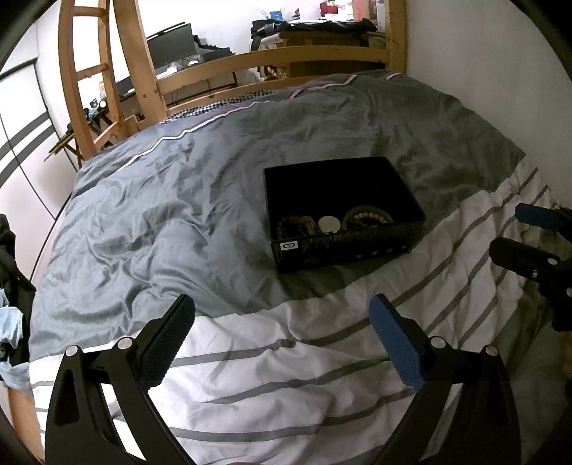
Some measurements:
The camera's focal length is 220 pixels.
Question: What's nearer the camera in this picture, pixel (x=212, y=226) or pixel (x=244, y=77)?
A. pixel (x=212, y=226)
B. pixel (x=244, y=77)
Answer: A

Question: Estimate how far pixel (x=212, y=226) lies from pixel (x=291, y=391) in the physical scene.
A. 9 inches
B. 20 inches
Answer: A

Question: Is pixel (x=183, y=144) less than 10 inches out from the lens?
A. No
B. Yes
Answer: A

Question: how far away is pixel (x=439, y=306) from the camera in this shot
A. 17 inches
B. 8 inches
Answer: B

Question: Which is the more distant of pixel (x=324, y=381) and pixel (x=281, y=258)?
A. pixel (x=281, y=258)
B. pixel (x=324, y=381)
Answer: A

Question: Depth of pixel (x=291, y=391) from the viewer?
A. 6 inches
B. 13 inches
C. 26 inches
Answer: A

